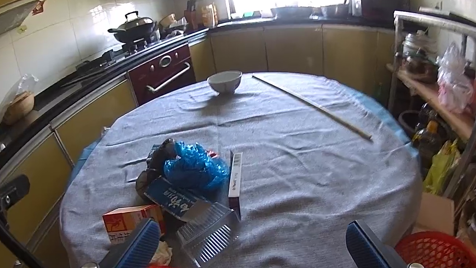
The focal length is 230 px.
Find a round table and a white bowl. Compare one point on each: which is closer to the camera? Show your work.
Round table: pixel (320, 189), depth ≈ 34.8 cm
White bowl: pixel (225, 81), depth ≈ 67.8 cm
Comparison: 34.8 < 67.8
Closer to the camera: round table
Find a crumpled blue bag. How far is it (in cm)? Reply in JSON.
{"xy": [195, 167], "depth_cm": 30.7}
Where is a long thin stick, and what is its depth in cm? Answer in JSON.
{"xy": [311, 103], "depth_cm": 59.6}
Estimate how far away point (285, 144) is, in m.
0.46
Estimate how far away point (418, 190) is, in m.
0.30
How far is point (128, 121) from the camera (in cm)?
68.2
